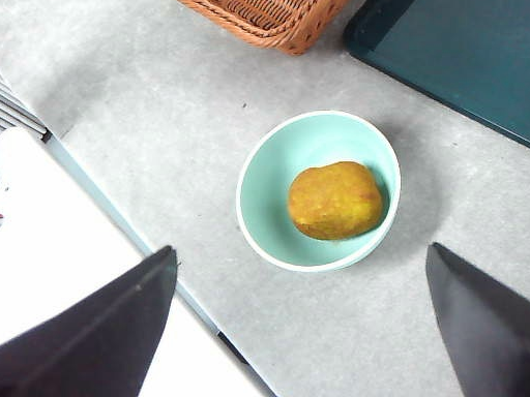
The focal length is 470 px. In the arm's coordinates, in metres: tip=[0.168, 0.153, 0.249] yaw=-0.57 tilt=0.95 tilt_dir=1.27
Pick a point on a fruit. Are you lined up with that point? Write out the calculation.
Fruit: pixel (335, 201)
Spot straight below the gripper: (421, 357)
Gap right in the image: about -0.040 m
Gap up in the image: about 0.096 m
Image right, in the arm's axes = (cos(yaw), sin(yaw)) = (cos(-0.57), sin(-0.57)) = (0.842, -0.540)
Image up, in the arm's axes = (-sin(yaw), cos(yaw)) = (0.540, 0.842)
Move = gap right * image right + gap up * image up = -0.040 * (0.842, -0.540) + 0.096 * (0.540, 0.842) = (0.018, 0.102) m
Target = tip + move = (0.168, 0.153) + (0.018, 0.102) = (0.186, 0.255) m
Distance to move = sqrt(0.018^2 + 0.102^2) = 0.104 m
Lined up (within 0.02 m)? 0.104 >= 0.02, so no
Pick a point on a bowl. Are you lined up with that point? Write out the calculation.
Bowl: pixel (317, 138)
Spot straight below the gripper: (421, 357)
Gap right in the image: about -0.058 m
Gap up in the image: about 0.161 m
Image right, in the arm's axes = (cos(yaw), sin(yaw)) = (cos(-0.57), sin(-0.57)) = (0.842, -0.540)
Image up, in the arm's axes = (-sin(yaw), cos(yaw)) = (0.540, 0.842)
Move = gap right * image right + gap up * image up = -0.058 * (0.842, -0.540) + 0.161 * (0.540, 0.842) = (0.038, 0.167) m
Target = tip + move = (0.168, 0.153) + (0.038, 0.167) = (0.206, 0.320) m
Distance to move = sqrt(0.038^2 + 0.167^2) = 0.171 m
Lined up (within 0.02 m)? 0.171 >= 0.02, so no
